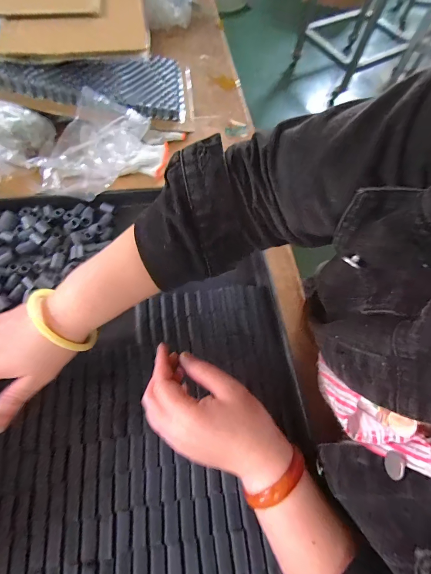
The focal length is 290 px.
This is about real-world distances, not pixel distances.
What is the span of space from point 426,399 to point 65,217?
17.42 inches

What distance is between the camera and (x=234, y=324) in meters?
0.368

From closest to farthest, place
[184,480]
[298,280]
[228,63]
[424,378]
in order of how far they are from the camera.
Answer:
[424,378] → [184,480] → [298,280] → [228,63]

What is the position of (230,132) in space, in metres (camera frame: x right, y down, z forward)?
(0.027, -0.289, 0.549)

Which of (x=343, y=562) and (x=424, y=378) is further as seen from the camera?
(x=343, y=562)

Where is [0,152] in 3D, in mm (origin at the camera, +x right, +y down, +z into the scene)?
(-319, -199, 435)

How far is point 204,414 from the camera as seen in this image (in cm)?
23.7

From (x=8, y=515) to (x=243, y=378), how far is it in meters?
0.258

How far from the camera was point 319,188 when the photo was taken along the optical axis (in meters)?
0.215

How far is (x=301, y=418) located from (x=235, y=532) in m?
0.122

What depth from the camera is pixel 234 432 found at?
0.763ft

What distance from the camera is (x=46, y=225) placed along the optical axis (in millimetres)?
404

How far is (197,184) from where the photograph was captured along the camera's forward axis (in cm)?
24.5

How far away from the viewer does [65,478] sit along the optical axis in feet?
0.947

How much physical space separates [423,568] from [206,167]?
288mm

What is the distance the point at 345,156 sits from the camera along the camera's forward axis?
0.196 metres

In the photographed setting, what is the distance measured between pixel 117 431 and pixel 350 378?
0.776ft

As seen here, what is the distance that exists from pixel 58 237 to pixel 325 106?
198.6 centimetres

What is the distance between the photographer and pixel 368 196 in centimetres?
19.3

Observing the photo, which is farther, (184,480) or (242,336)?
(242,336)

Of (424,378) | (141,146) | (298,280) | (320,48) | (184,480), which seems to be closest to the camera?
(424,378)

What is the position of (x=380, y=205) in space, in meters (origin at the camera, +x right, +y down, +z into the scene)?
(0.108, -0.054, 0.193)

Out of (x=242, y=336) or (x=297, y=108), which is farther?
(x=297, y=108)
